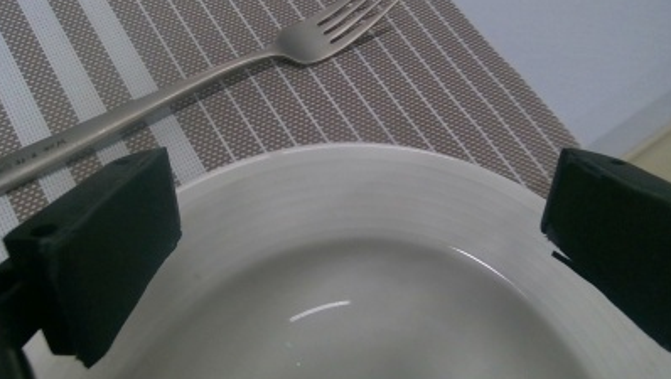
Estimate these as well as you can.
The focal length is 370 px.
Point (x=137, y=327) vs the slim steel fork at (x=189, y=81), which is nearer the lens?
point (x=137, y=327)

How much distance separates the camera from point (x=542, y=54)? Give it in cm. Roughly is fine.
19 centimetres

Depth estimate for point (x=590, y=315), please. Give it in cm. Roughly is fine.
11 centimetres

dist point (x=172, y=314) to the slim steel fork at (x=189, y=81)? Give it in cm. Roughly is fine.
10 centimetres

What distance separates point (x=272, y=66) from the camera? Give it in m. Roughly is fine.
0.17 metres

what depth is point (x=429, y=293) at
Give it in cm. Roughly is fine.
13 centimetres

